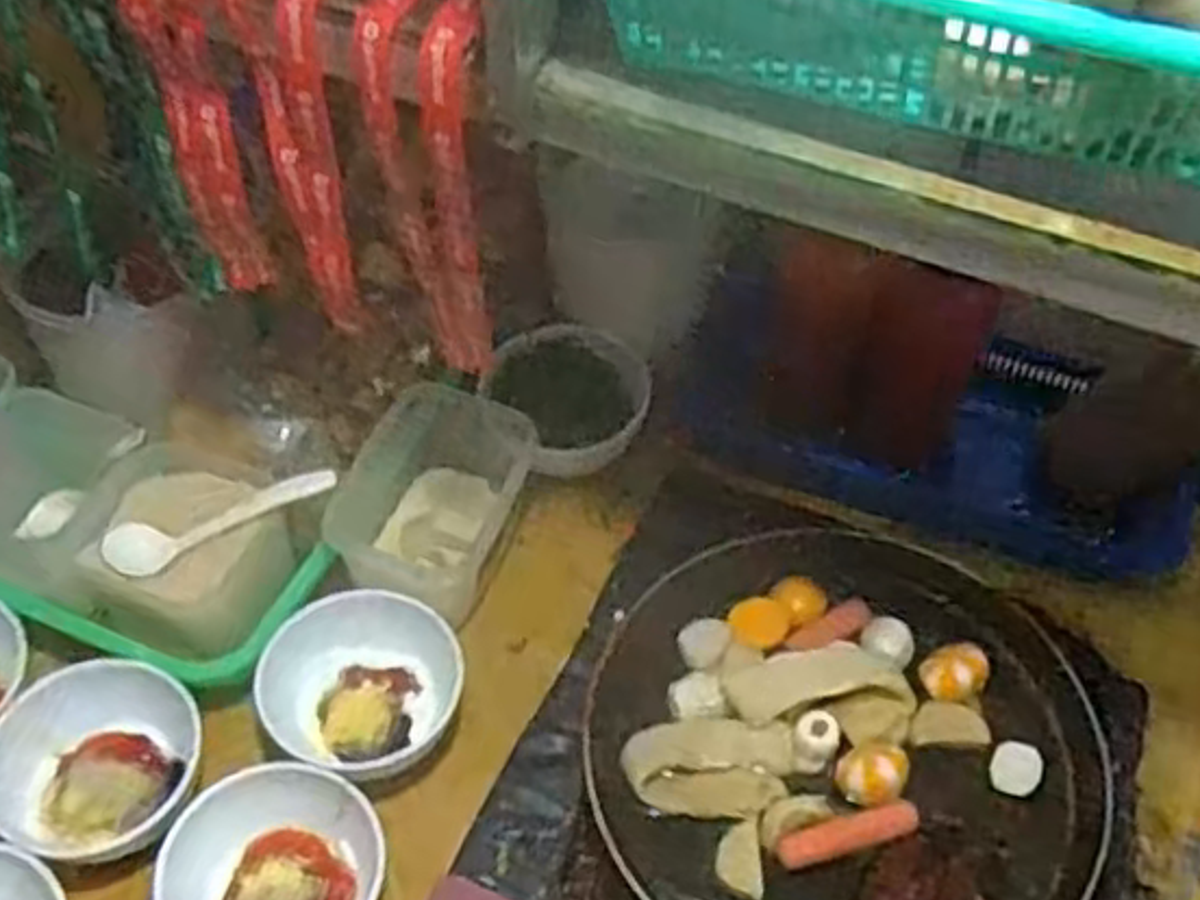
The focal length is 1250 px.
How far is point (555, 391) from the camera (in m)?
0.681
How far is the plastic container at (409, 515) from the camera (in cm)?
64.5
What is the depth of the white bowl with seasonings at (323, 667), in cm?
59.7
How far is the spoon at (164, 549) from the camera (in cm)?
60.1
